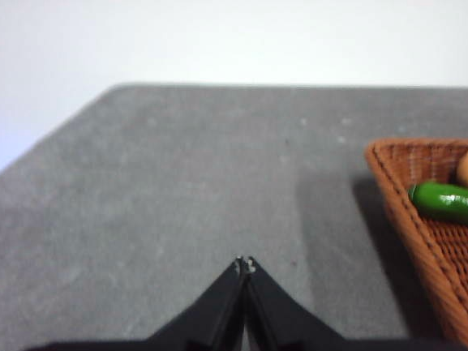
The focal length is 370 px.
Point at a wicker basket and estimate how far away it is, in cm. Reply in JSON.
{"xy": [455, 255], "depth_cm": 30.4}
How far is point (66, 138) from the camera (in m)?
0.537
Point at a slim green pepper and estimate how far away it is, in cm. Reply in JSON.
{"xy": [443, 202], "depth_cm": 32.7}
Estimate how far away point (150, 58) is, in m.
0.735
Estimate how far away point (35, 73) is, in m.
0.755
